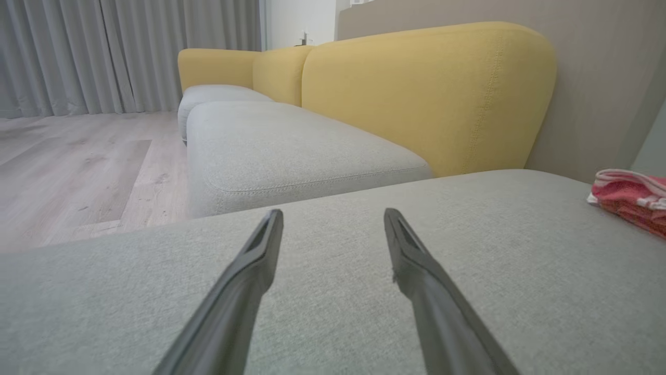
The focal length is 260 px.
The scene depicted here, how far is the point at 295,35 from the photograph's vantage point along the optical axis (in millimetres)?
2180

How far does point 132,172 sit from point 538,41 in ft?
5.547

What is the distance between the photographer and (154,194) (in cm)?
109.1

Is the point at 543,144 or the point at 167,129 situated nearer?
the point at 543,144

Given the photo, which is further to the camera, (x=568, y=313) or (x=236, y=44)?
(x=236, y=44)

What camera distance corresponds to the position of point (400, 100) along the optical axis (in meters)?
0.785

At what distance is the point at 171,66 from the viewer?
2.798 m

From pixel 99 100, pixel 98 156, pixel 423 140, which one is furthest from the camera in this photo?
pixel 99 100

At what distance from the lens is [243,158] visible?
0.514 metres

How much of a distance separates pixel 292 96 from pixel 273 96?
1.233ft

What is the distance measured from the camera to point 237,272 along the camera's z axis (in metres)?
0.072

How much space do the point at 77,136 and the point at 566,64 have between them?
109.20 inches

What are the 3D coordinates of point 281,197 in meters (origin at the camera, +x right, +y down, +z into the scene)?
(-0.091, -0.002, 0.451)

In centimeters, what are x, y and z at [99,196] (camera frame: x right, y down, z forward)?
(-98.7, -1.0, 104.4)

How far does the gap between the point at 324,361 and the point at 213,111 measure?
1.075 m

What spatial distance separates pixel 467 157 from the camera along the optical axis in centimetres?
63.8

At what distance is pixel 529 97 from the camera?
0.607 meters

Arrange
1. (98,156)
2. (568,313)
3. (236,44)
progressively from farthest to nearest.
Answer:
1. (236,44)
2. (98,156)
3. (568,313)

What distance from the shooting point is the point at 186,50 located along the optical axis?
2.366 meters

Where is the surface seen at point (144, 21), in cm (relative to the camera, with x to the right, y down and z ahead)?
(-194.8, -184.0, 253.1)

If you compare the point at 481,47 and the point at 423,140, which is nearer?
the point at 481,47

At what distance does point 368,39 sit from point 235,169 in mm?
784

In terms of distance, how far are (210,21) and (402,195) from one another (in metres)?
3.506
